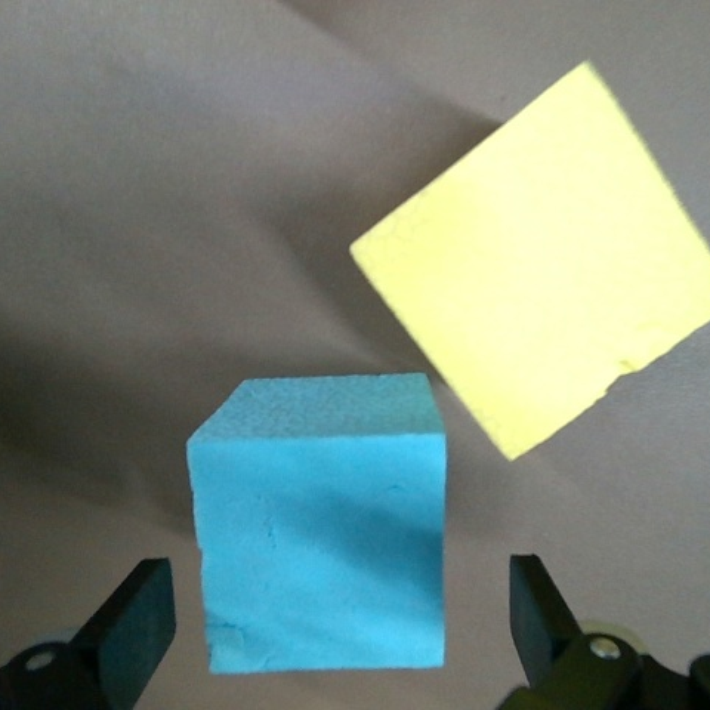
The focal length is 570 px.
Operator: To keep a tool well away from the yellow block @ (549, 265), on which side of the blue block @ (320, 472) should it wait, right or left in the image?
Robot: Left.
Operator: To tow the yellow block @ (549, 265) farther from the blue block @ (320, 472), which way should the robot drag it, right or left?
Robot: Right.
